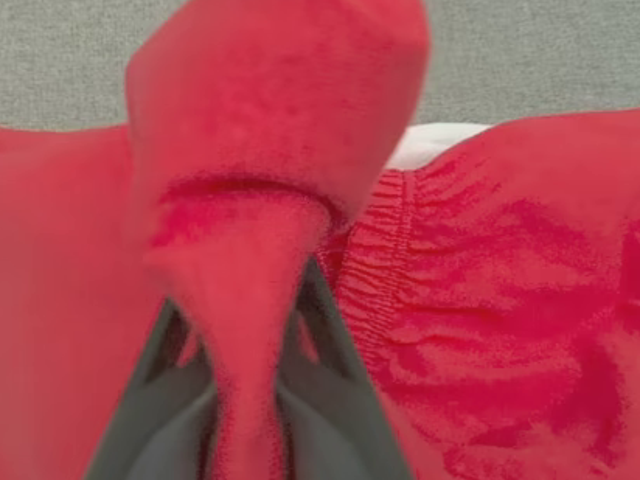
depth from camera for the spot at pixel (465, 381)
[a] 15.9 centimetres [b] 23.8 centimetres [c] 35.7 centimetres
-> [b]
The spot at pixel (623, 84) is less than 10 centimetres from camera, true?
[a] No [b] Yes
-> [a]
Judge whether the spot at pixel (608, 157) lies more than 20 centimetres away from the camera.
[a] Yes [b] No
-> [a]
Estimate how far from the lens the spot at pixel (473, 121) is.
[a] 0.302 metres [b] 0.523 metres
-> [a]
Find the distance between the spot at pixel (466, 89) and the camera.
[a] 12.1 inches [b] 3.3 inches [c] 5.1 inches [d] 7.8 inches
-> [a]
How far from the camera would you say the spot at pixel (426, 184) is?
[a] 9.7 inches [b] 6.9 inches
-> [a]
